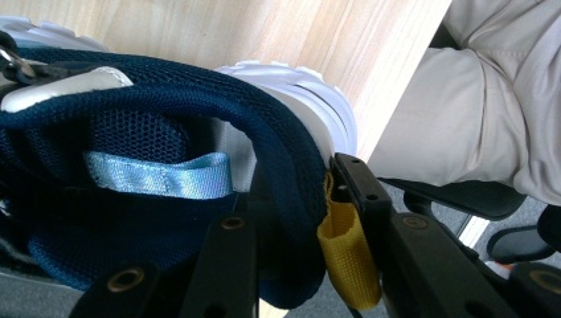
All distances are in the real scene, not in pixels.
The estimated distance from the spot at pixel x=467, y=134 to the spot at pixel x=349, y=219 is 0.361 m.
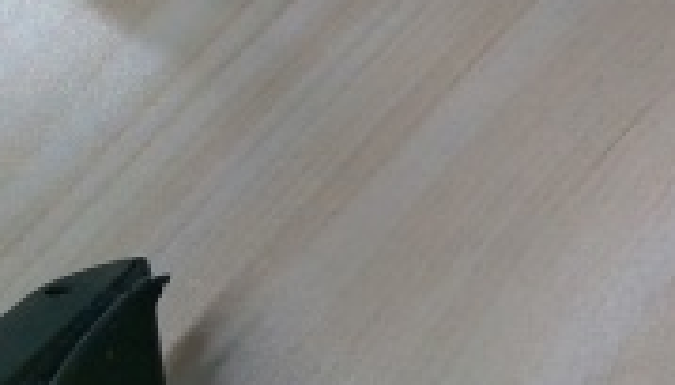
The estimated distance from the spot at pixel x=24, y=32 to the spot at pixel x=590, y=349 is 0.099 m.
